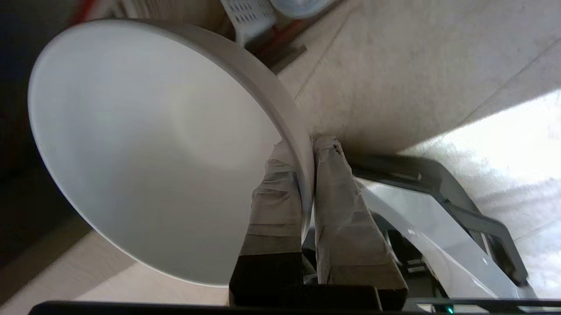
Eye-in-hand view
In this image, the depth of the spot at pixel (451,123) is roughly 61 cm.
Of the two, the spot at pixel (308,97) and the white perforated basket near (250,18), the one nearest the camera is the white perforated basket near (250,18).
From the look of it, the spot at pixel (410,215) is 49 cm from the camera.
The white perforated basket near (250,18) and the spot at pixel (308,97) are 30 cm apart.
In this image, the depth of the spot at pixel (444,92) is roughly 59 cm.
In this image, the depth of the spot at pixel (438,57) is roughly 56 cm.
The spot at pixel (375,60) appears at a camera distance of 60 cm.
